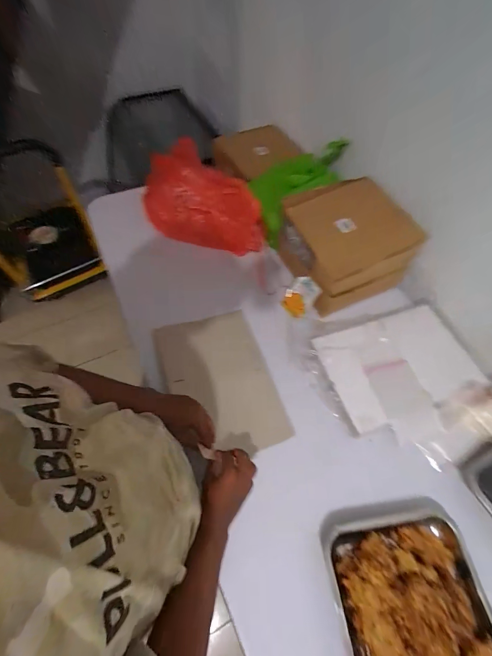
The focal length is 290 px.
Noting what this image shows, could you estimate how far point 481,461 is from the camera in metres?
0.618

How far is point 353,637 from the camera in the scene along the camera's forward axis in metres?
0.479

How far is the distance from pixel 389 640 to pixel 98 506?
533 millimetres

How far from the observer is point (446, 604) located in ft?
1.487

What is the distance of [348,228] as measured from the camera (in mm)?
726

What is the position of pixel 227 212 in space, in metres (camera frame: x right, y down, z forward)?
(-0.054, -0.342, 0.857)

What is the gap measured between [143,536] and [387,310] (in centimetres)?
78.6

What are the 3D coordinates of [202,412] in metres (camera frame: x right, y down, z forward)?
(-0.081, 0.155, 0.533)

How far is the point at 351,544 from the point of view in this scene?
532mm

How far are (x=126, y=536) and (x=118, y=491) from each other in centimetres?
3.4

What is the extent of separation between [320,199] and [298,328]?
34.2cm

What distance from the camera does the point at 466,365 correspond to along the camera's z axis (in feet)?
2.238

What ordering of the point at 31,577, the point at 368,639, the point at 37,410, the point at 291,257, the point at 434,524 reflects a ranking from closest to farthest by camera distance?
1. the point at 31,577
2. the point at 37,410
3. the point at 368,639
4. the point at 434,524
5. the point at 291,257

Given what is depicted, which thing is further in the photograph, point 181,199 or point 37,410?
point 181,199

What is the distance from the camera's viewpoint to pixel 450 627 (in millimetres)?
434

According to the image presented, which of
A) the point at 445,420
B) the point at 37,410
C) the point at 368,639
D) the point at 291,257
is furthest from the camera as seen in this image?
the point at 291,257

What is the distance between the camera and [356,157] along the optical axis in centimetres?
84.6

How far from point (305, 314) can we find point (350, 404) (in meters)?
0.257

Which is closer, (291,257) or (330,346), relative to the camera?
(330,346)

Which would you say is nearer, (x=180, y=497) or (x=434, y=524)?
(x=180, y=497)

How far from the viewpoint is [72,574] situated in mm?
165

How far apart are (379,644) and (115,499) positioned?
1.705 ft

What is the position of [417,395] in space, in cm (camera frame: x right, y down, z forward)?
(39.9, 15.8, 67.1)
